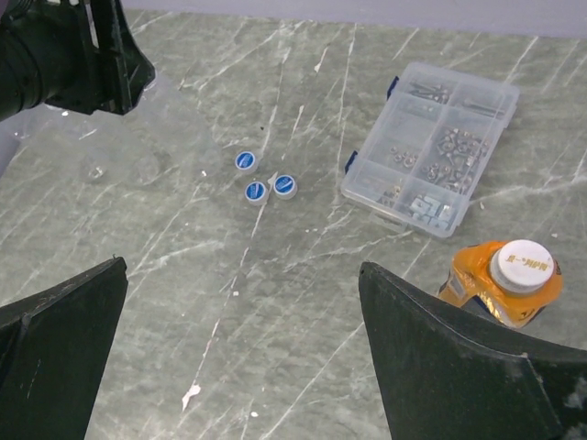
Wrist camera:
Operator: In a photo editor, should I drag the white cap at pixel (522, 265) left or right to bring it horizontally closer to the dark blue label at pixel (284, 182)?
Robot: Left.
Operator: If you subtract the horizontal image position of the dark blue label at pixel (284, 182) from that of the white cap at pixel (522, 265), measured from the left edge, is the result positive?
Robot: Yes.
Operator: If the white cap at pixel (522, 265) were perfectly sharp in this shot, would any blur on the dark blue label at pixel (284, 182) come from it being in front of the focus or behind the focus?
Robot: Behind the focus.
